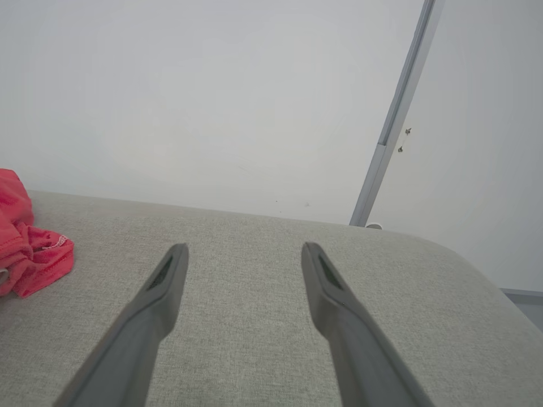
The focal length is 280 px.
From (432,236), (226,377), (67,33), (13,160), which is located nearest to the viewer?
(226,377)

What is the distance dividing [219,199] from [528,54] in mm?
647

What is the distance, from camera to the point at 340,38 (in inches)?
18.90

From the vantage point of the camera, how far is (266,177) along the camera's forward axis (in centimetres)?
56.9

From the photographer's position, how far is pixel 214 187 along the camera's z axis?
22.31 inches

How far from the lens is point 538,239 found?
0.777 meters

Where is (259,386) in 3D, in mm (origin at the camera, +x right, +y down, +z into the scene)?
(-7, 124, 178)

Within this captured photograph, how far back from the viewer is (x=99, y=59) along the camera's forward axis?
450 millimetres

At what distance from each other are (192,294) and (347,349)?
19.5 cm

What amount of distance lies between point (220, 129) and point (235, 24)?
0.539ft

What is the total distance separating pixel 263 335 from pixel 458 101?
0.618 metres

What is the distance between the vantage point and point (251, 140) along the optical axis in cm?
53.5

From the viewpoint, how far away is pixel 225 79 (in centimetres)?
48.7

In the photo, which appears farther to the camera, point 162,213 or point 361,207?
point 361,207

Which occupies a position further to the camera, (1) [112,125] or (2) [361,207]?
(2) [361,207]

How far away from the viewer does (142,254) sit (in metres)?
0.270

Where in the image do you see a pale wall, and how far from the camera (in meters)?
[159, 85], 0.478 meters

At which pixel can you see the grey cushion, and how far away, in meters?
(244, 272), 0.278 meters

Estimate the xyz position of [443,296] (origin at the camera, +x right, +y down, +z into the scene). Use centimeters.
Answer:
(18.6, 10.2, 31.5)
